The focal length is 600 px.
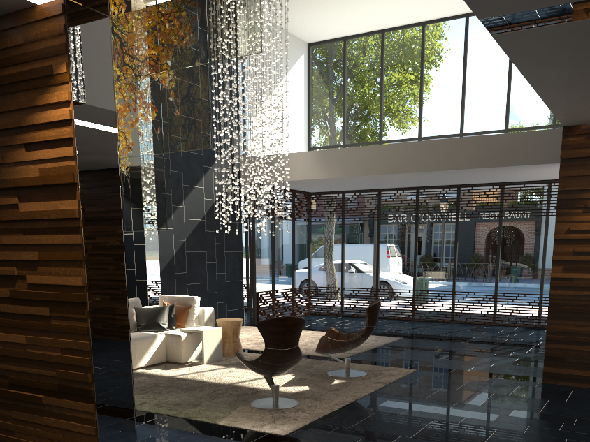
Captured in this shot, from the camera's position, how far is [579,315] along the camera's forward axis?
6.55 metres

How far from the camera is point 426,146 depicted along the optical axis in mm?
10664

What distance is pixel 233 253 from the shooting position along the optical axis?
39.1 ft

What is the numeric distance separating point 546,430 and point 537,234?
7.58 m

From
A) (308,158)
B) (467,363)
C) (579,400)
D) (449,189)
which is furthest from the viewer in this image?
(449,189)

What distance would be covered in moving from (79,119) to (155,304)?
680 centimetres

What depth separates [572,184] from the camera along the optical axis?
6.71 meters

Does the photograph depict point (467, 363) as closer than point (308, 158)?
Yes

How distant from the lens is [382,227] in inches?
531

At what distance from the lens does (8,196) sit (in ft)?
12.5

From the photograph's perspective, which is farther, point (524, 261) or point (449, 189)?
point (449, 189)

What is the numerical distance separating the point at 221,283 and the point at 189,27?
727 cm

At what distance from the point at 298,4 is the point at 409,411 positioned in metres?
9.04

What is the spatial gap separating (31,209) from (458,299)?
1015cm

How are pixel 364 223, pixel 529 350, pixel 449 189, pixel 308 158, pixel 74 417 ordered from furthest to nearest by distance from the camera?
1. pixel 364 223
2. pixel 449 189
3. pixel 308 158
4. pixel 529 350
5. pixel 74 417

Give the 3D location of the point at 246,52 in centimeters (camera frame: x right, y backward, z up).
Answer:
(-32, -447, 109)

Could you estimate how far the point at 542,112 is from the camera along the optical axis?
12.0m

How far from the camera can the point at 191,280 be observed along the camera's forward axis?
10828 millimetres

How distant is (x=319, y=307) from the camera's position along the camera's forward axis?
14130 mm

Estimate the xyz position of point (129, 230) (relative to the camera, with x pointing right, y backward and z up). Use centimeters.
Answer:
(-133, -503, -8)

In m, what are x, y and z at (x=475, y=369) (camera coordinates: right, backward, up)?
(2.32, -7.49, -1.86)

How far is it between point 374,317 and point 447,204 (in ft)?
20.3

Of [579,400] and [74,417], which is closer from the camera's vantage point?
[74,417]
